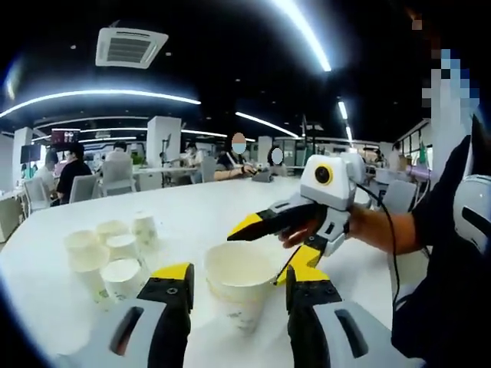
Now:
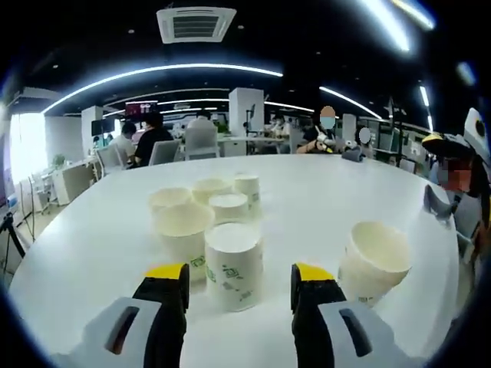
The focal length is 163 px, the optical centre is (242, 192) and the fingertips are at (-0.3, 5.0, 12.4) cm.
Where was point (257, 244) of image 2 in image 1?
[136, 274]
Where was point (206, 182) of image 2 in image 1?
[106, 225]
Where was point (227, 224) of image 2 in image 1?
[118, 260]
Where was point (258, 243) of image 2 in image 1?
[137, 274]
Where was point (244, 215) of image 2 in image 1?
[134, 251]
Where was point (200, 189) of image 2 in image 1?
[101, 231]
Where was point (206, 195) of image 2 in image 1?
[105, 237]
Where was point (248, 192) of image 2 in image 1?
[143, 230]
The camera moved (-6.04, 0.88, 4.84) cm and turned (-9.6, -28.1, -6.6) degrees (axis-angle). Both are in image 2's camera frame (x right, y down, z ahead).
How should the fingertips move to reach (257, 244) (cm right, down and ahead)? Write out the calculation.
Match in image 1: (136, 274)
Lens distortion: too large to triangulate
Estimated depth ≈ 13.5 cm
Right of the camera ≈ 1.2 cm
Down from the camera ≈ 4.5 cm
From the fingertips = (right, down, depth) - fingertips = (1.2, 4.5, 13.5) - (-0.3, 5.0, 12.4) = (1.5, -0.5, 1.1) cm
Between the fingers? maybe
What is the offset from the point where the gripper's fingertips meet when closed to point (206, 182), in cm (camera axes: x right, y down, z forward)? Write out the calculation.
Match in image 1: (106, 225)
Lens distortion: too large to triangulate
Estimated depth ≈ 28.9 cm
Right of the camera = (x - centre x) · depth / focal length = (206 - 242) · 28.9 / 163 = -6.4 cm
Down from the camera = (y - centre y) · depth / focal length = (182 - 192) · 28.9 / 163 = -1.8 cm
From the fingertips = (right, down, depth) - fingertips = (-6.4, -1.8, 28.9) - (-0.3, 5.0, 12.4) = (-6.1, -6.8, 16.5) cm
Between the fingers? no
